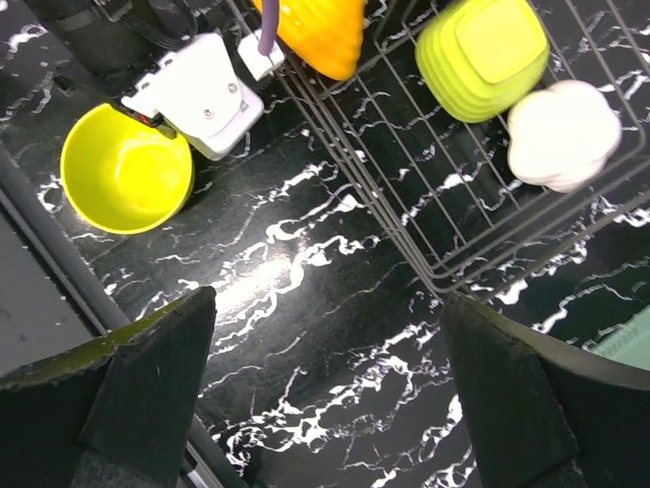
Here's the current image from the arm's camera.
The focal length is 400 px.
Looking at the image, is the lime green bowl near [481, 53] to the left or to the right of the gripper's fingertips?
Right.
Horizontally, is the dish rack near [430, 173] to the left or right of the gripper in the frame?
Right.
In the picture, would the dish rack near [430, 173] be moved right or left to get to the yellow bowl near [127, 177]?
Left.
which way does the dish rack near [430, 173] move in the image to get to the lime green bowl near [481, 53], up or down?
Up.
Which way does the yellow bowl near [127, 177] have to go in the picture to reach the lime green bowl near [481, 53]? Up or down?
Up.
